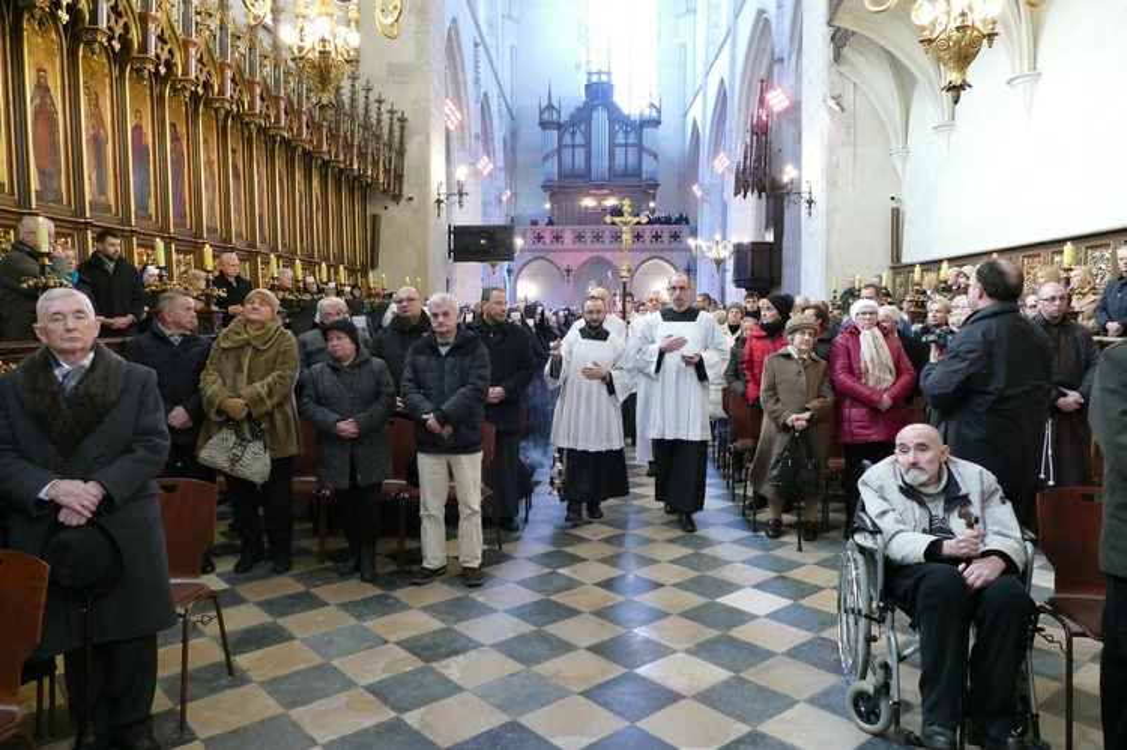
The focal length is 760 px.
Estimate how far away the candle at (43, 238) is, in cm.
450.0
